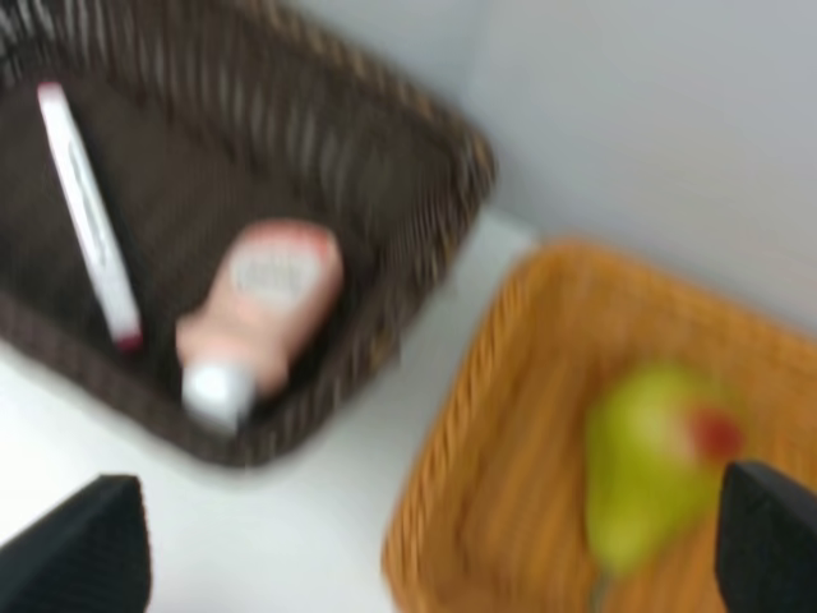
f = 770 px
> Would cropping away the left half of this picture keep the small pink bottle at (278, 277) in view?
A. no B. yes
A. no
> Taking x to grow rightward, would the offset dx = x_centre - x_object for the small pink bottle at (278, 277) be positive or negative?
A. positive B. negative
A. positive
